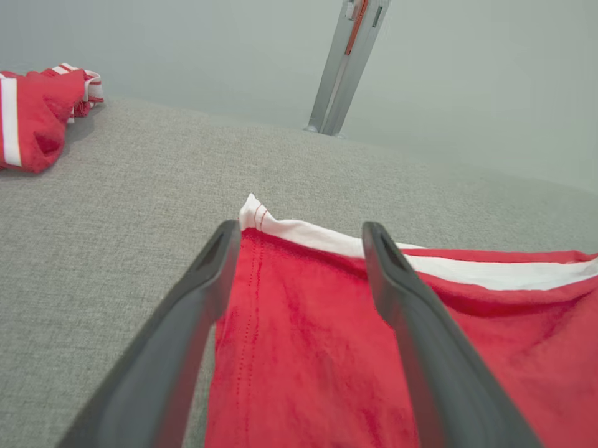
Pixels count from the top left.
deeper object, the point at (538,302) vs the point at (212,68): The point at (212,68).
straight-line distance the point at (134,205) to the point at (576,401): 30.8 cm.
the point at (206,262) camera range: 8.6 cm.
